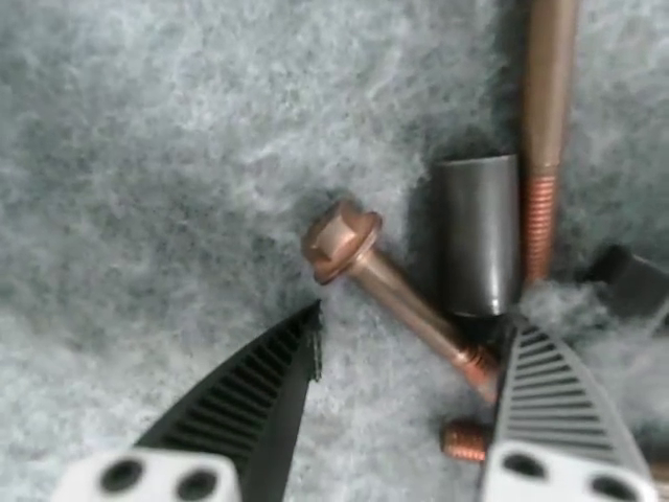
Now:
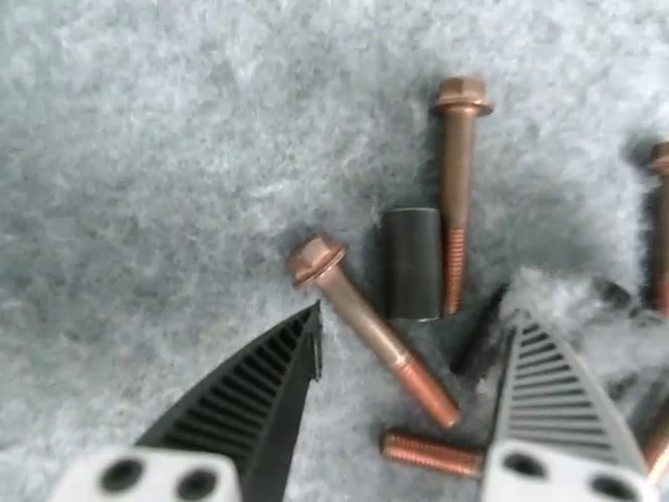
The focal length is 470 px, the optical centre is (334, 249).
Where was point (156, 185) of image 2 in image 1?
[125, 158]
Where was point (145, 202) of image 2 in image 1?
[117, 182]
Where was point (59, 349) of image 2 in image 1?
[64, 360]
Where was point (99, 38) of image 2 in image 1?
out of view
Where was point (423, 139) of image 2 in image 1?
[492, 37]
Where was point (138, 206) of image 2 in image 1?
[109, 188]
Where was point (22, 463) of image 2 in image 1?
[60, 468]
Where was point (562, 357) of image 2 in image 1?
on the gripper
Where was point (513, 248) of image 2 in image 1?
[632, 186]
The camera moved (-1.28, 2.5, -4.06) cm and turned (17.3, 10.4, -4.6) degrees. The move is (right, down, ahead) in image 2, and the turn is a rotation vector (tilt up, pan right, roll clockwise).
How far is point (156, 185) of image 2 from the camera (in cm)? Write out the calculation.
Same point in image 1: (125, 158)
Lens distortion: small
Without the rotation = (125, 158) rotated by (-17.3, -10.4, 4.6) degrees = (21, 278)
Disparity in x = 21 - 156 = -135 px
Pixels from centre = 21 - 334 = -313 px
Depth = (focal length * move right - pixels from centre * move ahead) / disparity = (470 * (-1.28) - (-313) * (-4.06)) / (-135) = (-601.6 - 1270.78) / (-135) = -1872.38 / (-135) = 13.9 cm
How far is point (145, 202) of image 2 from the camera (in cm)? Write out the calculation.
Same point in image 1: (117, 182)
Lens distortion: small
Without the rotation = (117, 182) rotated by (-17.3, -10.4, 4.6) degrees = (4, 303)
Disparity in x = 4 - 145 = -141 px
Pixels from centre = 4 - 334 = -330 px
Depth = (focal length * move right - pixels from centre * move ahead) / disparity = (470 * (-1.28) - (-330) * (-4.06)) / (-141) = (-601.6 - 1339.8) / (-141) = -1941.4 / (-141) = 13.8 cm
